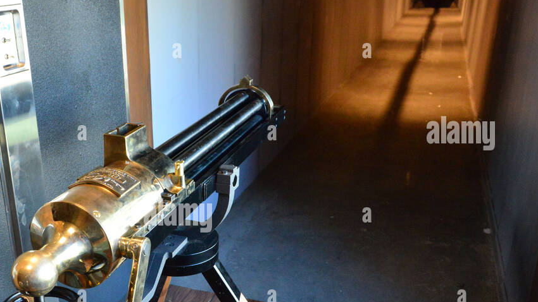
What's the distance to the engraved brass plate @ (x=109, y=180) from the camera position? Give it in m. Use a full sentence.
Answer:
Seen from the camera, the engraved brass plate @ (x=109, y=180) lies at a depth of 1.495m.
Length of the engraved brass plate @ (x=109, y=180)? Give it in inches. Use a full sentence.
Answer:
A ruler laid along the engraved brass plate @ (x=109, y=180) would read about 4.8in.
